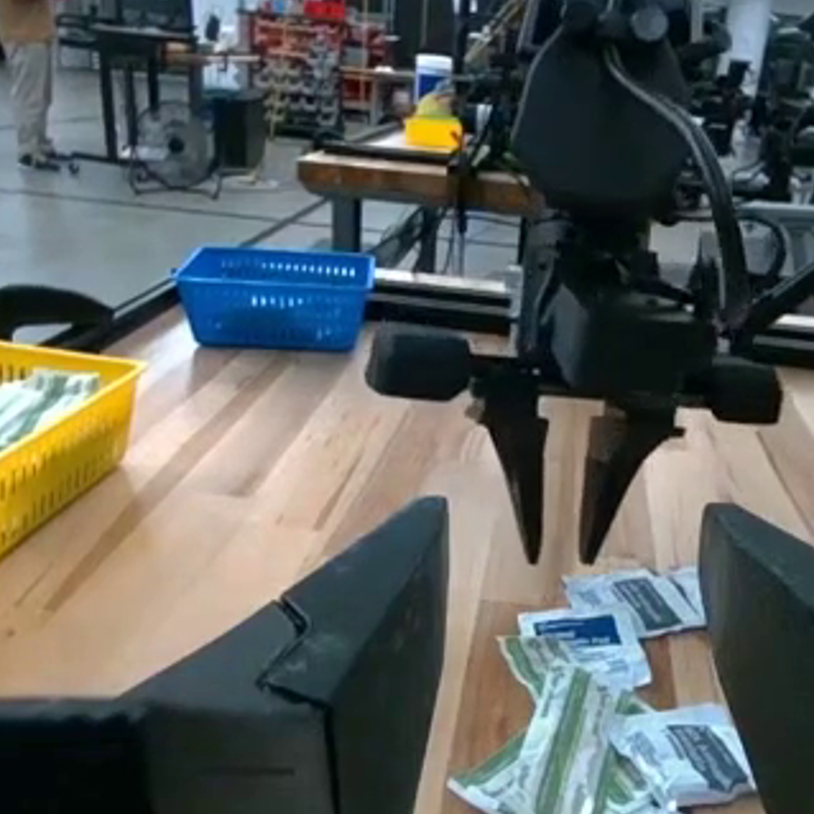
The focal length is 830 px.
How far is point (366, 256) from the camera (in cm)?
71.4
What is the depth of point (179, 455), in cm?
49.9
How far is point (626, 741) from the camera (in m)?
0.31
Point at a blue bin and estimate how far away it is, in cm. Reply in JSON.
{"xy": [279, 299], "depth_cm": 65.9}
